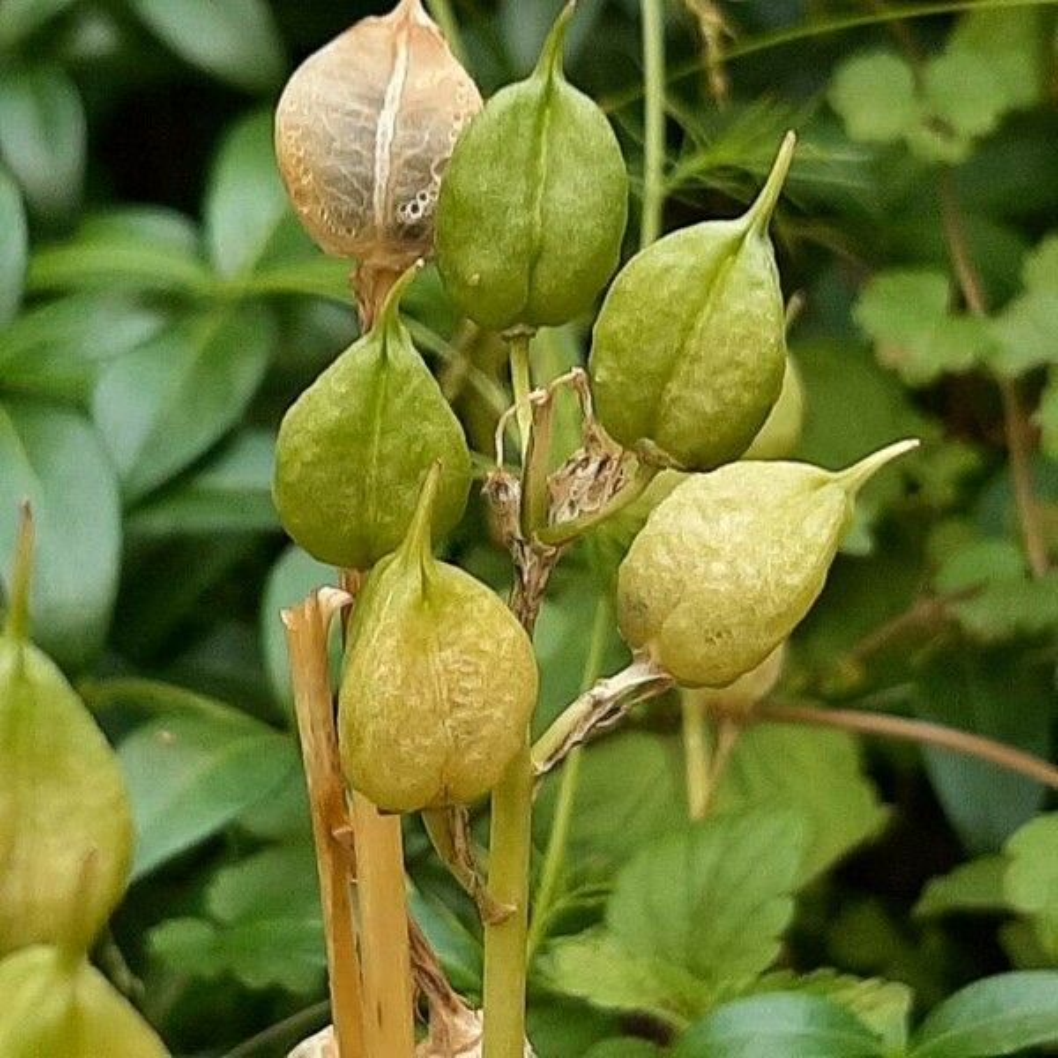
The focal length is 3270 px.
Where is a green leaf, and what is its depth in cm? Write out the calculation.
Pixel: (993, 716)
Endpoints: (981, 649), (990, 850)
Size in the image = sqrt((990 - 981)^2 + (850 - 649)^2) = 201 px
True size: about 2.2 cm
Depth = focal length * true size / size in the image = 3270 * 2.2 / 201 = 35.8 cm
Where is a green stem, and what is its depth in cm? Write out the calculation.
Pixel: (565, 797)
Endpoints: (529, 960), (603, 596)
Size in the image = sqrt((603 - 529)^2 + (960 - 596)^2) = 371 px
True size: about 3.3 cm
Depth = focal length * true size / size in the image = 3270 * 3.3 / 371 = 29.1 cm
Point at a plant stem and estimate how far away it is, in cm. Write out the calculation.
Pixel: (1007, 385)
Endpoints: (944, 173), (1046, 572)
Size in the image = sqrt((1046 - 944)^2 + (572 - 173)^2) = 412 px
True size: about 4.7 cm
Depth = focal length * true size / size in the image = 3270 * 4.7 / 412 = 37.3 cm
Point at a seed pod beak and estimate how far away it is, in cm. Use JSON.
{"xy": [771, 189], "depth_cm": 19.9}
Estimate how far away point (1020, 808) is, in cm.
35.1
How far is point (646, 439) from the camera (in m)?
0.204
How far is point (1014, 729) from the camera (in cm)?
35.8
